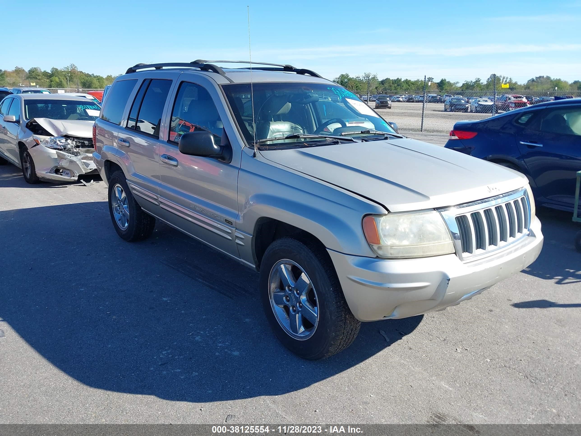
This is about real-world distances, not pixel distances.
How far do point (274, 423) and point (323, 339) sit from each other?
2.06 ft

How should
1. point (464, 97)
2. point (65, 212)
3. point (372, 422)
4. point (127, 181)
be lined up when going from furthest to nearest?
point (464, 97), point (65, 212), point (127, 181), point (372, 422)

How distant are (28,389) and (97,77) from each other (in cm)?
5694

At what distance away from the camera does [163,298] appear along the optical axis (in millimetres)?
4363

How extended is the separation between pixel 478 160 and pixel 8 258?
5.05 metres

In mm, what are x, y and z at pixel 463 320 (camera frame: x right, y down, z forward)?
(1413, 836, 3914)

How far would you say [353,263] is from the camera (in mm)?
2836

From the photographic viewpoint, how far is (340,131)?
4.19 m

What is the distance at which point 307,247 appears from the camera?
3.16 metres

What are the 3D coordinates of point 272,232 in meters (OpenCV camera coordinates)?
(-0.14, 0.11, 3.72)

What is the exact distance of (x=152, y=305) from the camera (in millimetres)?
4242

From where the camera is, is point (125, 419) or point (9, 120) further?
point (9, 120)

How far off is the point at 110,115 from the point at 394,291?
181 inches

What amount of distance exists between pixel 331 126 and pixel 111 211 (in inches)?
132

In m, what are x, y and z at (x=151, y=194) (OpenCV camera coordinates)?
(-1.45, -0.25, 4.99)

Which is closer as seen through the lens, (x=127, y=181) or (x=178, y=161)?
(x=178, y=161)

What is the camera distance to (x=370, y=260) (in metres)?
2.81

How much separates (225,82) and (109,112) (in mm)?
2479

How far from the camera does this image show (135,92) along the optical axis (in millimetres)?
5367

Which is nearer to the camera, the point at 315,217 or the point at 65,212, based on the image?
the point at 315,217

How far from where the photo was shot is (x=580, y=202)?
231 inches

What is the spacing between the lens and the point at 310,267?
3104 mm

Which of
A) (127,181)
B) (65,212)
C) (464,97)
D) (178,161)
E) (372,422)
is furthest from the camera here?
(464,97)
